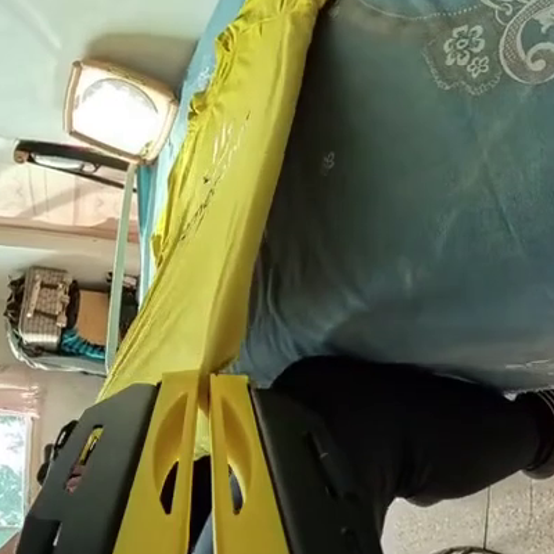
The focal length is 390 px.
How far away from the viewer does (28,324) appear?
2230 mm

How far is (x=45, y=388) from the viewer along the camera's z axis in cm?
279.9

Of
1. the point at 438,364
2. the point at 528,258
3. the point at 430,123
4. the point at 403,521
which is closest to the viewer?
the point at 528,258

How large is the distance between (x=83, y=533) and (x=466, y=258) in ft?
0.810

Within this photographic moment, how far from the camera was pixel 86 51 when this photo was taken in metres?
1.081

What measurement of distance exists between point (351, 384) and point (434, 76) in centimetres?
27.0

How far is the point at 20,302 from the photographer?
2.357 meters

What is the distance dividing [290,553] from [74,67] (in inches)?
54.55

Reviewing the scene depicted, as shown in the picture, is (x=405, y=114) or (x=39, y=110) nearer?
(x=405, y=114)

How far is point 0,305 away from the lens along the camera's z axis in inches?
113.75

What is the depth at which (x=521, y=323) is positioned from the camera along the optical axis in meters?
0.235

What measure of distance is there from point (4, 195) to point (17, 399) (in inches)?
71.71

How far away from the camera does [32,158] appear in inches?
58.44

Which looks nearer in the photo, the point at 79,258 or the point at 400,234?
the point at 400,234

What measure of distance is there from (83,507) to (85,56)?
1.403 meters

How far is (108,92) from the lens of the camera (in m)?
1.174

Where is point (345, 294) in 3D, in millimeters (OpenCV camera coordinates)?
(56, 13, 323)

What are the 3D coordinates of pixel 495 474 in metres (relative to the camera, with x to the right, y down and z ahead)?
(0.310, 0.240, 0.448)

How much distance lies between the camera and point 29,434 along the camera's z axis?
265.5 centimetres

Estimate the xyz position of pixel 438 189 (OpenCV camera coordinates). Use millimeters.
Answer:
(108, -62, 259)

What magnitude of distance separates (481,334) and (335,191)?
17.0cm

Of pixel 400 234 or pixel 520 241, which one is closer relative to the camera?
pixel 520 241

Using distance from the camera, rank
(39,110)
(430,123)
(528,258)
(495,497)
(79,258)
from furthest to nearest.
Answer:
(79,258) > (39,110) > (495,497) > (430,123) > (528,258)
